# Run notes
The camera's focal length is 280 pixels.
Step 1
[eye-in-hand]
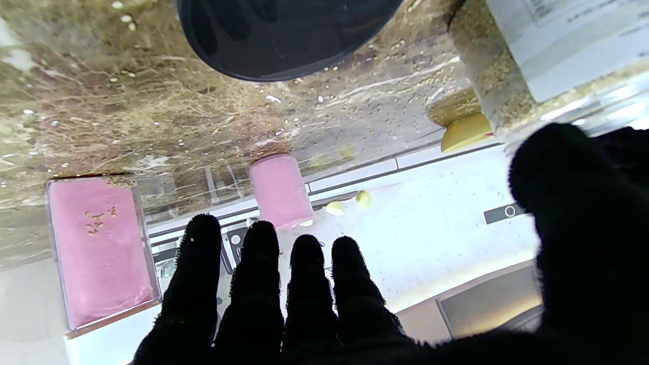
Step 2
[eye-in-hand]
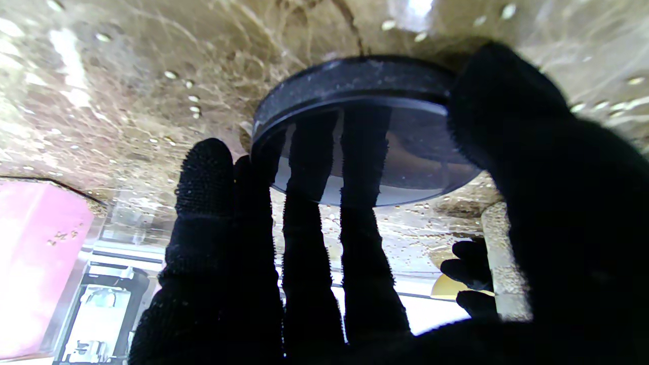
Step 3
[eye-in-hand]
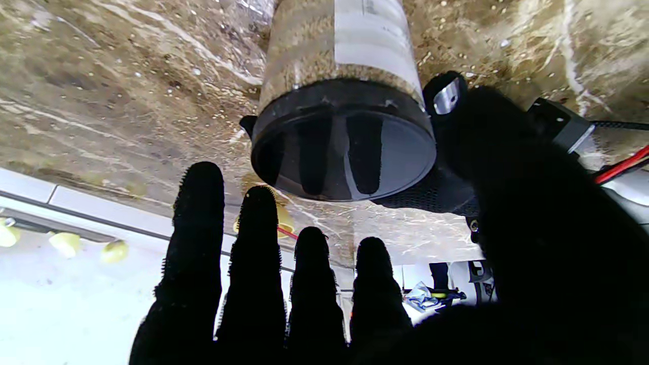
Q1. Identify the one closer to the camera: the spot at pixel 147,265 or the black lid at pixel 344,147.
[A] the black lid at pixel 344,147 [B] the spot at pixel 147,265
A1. [A]

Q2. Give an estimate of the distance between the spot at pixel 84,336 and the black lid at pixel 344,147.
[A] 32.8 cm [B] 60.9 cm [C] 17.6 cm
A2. [B]

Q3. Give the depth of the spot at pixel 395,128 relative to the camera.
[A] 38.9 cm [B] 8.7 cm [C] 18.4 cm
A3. [B]

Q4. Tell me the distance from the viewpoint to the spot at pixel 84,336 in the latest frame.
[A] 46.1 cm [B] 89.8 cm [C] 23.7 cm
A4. [A]

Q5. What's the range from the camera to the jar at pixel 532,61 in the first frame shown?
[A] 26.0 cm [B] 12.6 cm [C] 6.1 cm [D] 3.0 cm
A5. [B]

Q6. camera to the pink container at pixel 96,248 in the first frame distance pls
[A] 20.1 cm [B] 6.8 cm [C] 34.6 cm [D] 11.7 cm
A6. [A]

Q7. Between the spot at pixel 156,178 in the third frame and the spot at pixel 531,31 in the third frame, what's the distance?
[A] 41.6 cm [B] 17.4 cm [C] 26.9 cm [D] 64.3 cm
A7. [A]

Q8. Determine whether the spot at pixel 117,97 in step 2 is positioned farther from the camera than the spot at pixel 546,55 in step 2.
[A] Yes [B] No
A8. [A]

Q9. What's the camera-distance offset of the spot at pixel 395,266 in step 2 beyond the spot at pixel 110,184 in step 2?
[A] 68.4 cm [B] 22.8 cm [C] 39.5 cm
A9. [B]

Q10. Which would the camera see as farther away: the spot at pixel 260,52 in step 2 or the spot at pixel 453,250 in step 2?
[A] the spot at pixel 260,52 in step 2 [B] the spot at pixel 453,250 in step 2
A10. [B]

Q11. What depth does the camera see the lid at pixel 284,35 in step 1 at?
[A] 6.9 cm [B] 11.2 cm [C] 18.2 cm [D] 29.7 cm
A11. [B]

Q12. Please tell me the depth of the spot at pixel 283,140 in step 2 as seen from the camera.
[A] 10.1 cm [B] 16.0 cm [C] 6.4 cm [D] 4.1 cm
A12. [A]

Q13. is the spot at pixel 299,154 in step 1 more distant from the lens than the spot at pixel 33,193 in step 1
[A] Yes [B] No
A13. [A]

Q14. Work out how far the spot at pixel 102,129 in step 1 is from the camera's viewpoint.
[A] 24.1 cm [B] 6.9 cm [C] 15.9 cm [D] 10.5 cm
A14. [C]

